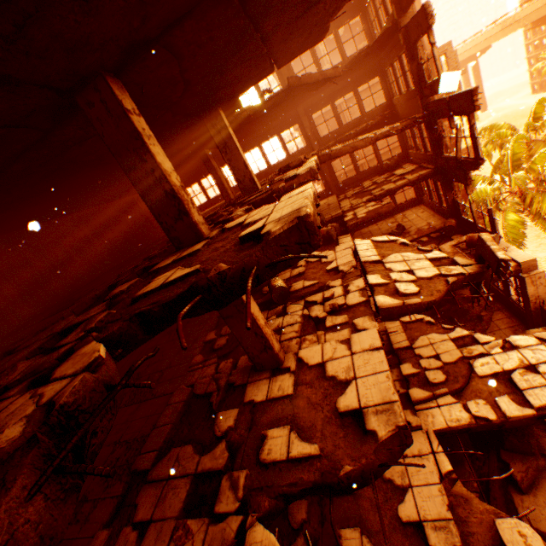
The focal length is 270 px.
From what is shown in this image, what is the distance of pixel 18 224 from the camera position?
8.59 metres

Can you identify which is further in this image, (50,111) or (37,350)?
(50,111)

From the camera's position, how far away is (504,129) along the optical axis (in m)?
22.0

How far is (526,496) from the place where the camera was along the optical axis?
5961 mm

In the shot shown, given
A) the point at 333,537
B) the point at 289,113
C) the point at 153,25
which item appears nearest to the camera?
the point at 153,25

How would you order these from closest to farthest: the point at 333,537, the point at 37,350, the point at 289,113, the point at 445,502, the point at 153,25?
1. the point at 37,350
2. the point at 153,25
3. the point at 445,502
4. the point at 333,537
5. the point at 289,113

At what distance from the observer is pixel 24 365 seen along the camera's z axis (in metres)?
2.60

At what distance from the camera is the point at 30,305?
8.80 metres

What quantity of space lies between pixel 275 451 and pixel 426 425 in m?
4.34

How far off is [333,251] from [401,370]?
432 cm

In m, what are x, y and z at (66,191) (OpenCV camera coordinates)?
(-6.01, -2.38, 7.96)

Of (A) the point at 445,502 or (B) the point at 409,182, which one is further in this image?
(B) the point at 409,182

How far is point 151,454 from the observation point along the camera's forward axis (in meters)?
5.18

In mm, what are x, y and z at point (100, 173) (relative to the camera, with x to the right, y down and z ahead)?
(-5072, -2918, 8016)

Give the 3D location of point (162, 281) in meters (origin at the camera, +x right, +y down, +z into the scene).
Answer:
(-1.20, 0.10, 2.97)

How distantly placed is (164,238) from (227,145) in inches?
247

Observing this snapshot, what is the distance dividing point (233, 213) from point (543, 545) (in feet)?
25.9

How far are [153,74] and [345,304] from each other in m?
5.80

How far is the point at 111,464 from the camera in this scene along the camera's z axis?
559cm

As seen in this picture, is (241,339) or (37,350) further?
(241,339)

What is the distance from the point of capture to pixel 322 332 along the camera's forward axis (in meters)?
6.02

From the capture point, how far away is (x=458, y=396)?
663 cm

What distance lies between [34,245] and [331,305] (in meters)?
10.4
